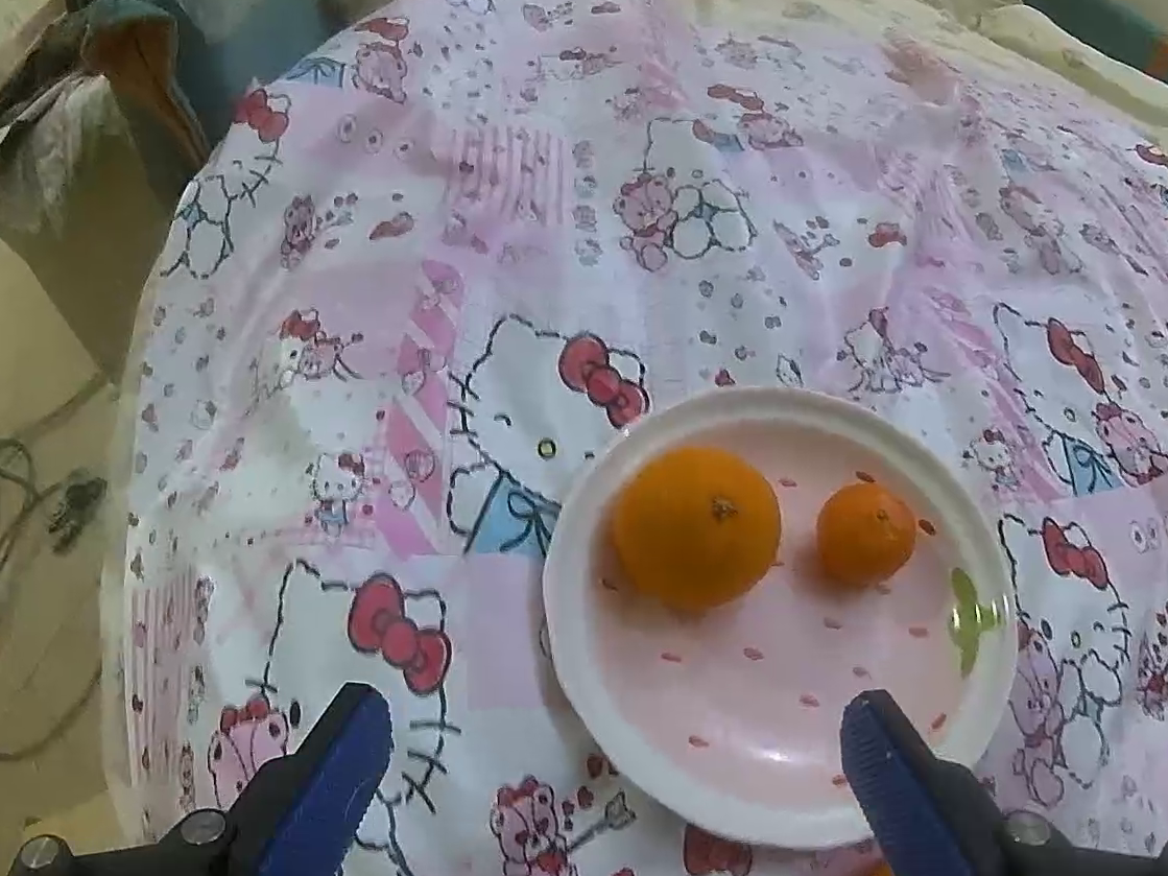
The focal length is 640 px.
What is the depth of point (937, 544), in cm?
27.0
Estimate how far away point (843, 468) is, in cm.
29.0
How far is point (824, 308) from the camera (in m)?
0.346
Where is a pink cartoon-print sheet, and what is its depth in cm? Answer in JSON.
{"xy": [531, 208], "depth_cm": 36.0}
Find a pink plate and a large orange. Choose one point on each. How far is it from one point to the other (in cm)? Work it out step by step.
Pink plate: pixel (716, 712), depth ≈ 24.3 cm
Large orange: pixel (693, 524), depth ≈ 22.7 cm
Gap across the image ≈ 7.5 cm
Depth gap = 24.3 - 22.7 = 1.6 cm
Straight-line distance = sqrt(gap across the image^2 + depth gap^2) = sqrt(7.5^2 + 1.6^2) = 7.7 cm
